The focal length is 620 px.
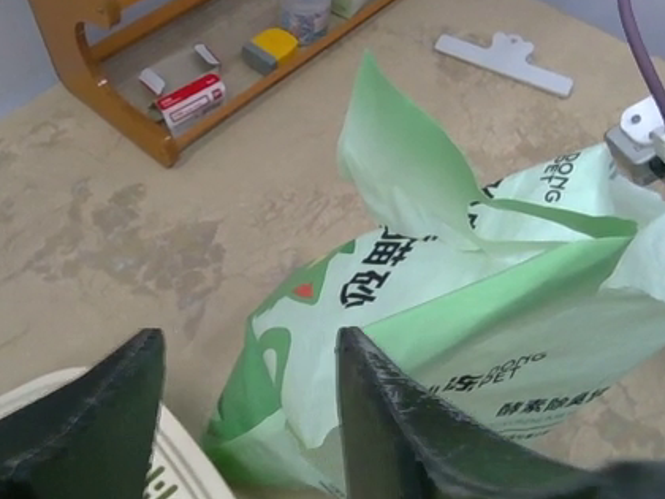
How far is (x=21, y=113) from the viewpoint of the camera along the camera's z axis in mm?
618

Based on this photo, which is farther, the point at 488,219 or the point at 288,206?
the point at 288,206

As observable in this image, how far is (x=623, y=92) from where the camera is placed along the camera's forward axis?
26.02 inches

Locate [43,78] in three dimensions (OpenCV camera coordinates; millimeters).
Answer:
(-310, -184, 633)

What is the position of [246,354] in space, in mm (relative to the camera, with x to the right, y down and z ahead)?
(-51, 61, 361)

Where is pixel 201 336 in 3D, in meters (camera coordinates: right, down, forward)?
(-0.106, 0.070, 0.492)

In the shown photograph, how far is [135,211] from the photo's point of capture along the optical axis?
556 mm

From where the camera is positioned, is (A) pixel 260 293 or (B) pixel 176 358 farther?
(A) pixel 260 293

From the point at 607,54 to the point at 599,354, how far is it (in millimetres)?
520

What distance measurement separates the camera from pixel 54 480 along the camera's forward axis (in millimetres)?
72

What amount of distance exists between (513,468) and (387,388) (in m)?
0.04

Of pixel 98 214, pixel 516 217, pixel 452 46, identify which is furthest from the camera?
pixel 452 46

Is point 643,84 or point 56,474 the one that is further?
point 643,84

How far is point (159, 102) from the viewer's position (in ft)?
1.89

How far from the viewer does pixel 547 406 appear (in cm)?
30.2

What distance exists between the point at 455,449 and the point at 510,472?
13 mm

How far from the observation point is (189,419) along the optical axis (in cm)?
45.6

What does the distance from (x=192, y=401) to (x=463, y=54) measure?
0.46 meters

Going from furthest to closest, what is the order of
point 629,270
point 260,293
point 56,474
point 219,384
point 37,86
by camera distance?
1. point 37,86
2. point 260,293
3. point 219,384
4. point 629,270
5. point 56,474

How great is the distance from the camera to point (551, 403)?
302mm

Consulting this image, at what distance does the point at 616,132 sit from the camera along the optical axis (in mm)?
425

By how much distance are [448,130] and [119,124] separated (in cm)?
32.8

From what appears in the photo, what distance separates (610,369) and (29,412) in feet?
0.88
